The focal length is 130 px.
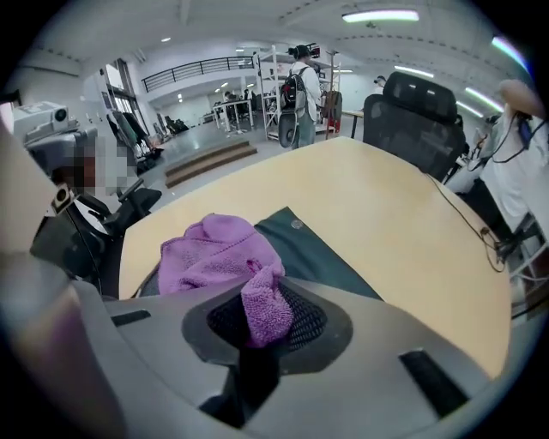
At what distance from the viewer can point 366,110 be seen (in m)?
0.451

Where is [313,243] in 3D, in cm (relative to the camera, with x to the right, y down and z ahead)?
(6.4, 4.5, 19.2)

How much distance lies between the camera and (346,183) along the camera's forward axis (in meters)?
0.307

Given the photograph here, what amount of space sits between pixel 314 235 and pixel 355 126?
3.493m

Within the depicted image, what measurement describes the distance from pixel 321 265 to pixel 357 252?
73 millimetres

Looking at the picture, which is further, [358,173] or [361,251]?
[358,173]

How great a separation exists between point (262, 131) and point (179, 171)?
234.9 cm

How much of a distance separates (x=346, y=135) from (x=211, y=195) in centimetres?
406.3

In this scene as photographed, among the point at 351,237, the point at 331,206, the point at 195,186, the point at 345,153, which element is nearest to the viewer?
the point at 351,237

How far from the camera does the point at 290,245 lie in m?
0.190

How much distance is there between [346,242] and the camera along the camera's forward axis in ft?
0.649

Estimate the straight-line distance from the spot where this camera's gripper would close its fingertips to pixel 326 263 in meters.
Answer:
0.103

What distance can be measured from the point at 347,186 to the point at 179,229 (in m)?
0.409

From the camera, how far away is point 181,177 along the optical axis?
189.4cm

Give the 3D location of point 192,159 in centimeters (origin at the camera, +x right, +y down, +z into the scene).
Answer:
(-148.5, -104.4, 208.3)

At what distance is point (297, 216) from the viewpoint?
0.245 meters

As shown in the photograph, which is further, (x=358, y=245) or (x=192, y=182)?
(x=192, y=182)

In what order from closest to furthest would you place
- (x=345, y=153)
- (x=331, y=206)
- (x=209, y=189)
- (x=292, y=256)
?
(x=292, y=256)
(x=331, y=206)
(x=209, y=189)
(x=345, y=153)

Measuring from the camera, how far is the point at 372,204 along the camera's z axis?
0.249m

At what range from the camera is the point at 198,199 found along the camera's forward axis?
12.17 inches

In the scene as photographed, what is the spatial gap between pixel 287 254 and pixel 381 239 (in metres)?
0.175

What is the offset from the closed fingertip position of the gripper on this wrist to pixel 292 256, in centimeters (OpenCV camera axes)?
(3.6, 0.6, 6.9)

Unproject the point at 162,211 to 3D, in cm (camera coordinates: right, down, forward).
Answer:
(-30.0, -1.0, 29.2)

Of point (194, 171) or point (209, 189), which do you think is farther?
point (194, 171)

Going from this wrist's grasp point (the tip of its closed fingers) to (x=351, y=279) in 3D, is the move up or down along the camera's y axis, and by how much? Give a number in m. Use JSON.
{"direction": "down", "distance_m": 0.034}

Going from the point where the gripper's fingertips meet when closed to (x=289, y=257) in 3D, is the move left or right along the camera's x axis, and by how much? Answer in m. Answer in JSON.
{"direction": "right", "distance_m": 0.031}

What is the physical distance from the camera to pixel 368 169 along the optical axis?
350mm
